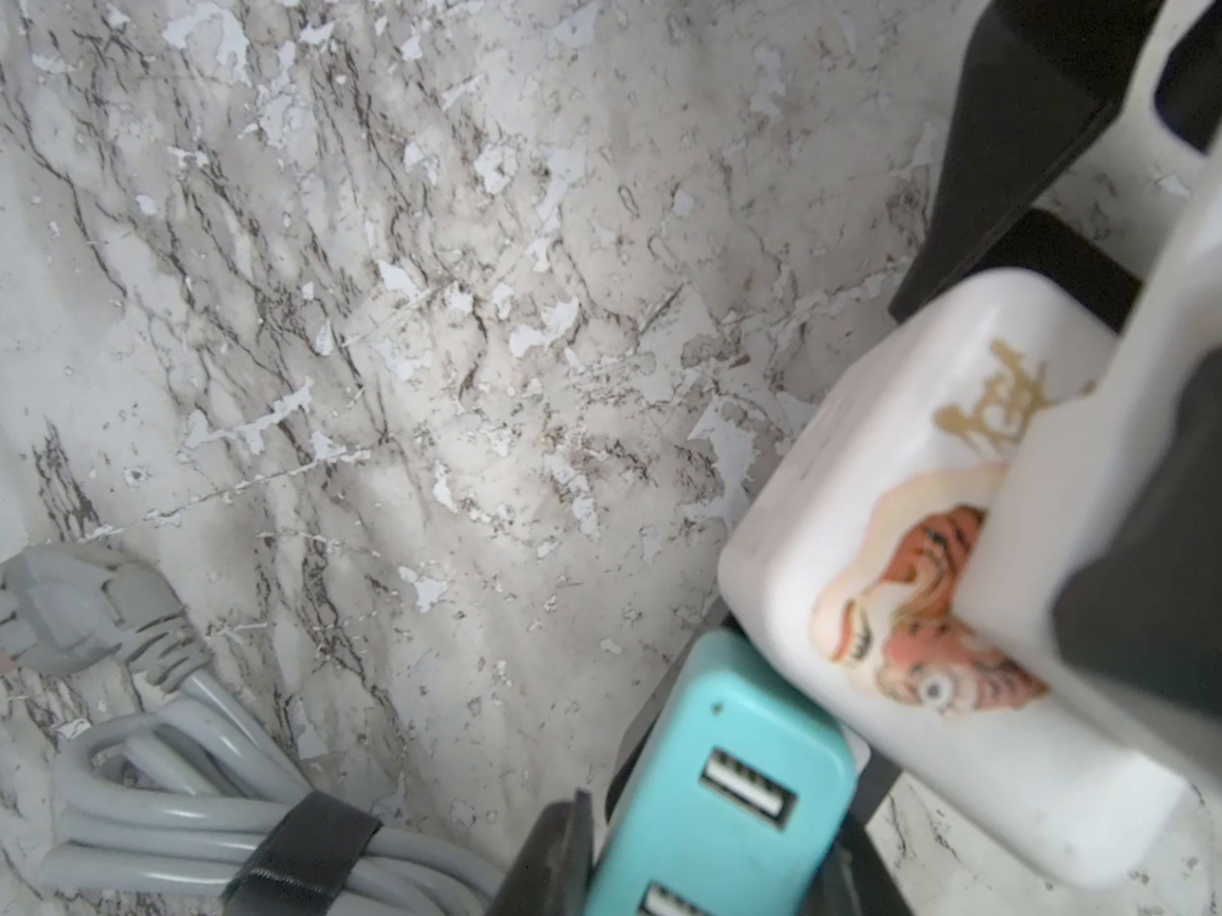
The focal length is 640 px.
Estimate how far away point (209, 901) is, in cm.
20.5
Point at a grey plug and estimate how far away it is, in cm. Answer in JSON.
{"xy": [74, 606], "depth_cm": 20.0}
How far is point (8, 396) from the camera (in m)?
0.197
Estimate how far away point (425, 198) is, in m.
0.181
